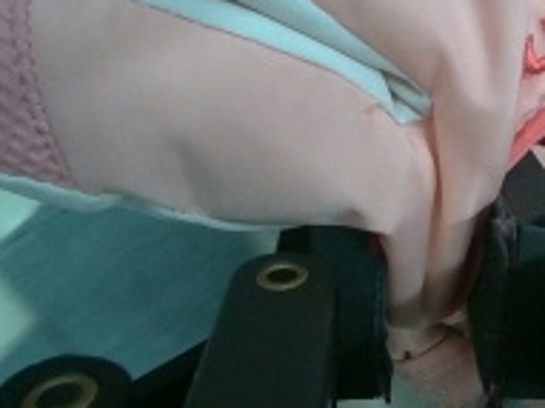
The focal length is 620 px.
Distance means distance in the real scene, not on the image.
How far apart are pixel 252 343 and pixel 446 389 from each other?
0.071 meters

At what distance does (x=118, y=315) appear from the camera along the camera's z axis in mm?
274

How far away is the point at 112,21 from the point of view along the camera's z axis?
2.98 inches

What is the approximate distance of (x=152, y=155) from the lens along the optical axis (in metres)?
0.080

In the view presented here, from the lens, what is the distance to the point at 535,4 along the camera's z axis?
7.8 cm

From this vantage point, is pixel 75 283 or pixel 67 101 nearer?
pixel 67 101

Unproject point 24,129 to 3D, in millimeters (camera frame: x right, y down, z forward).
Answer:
(-30, -9, 80)

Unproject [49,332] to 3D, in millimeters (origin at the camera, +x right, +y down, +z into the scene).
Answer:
(-89, 52, 273)

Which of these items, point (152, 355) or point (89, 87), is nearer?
point (89, 87)

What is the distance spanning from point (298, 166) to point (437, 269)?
0.090ft

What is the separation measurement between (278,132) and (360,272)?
0.021 metres

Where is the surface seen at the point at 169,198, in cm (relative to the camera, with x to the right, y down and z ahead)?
(-1.3, -0.1, 8.3)

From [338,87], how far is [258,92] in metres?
0.010

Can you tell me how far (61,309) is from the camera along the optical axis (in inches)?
10.83

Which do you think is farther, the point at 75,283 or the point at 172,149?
the point at 75,283

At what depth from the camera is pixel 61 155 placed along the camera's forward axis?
0.266 ft

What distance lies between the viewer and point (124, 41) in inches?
3.00

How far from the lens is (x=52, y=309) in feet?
0.902

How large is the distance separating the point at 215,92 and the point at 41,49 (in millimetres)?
21

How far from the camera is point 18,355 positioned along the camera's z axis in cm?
27.1
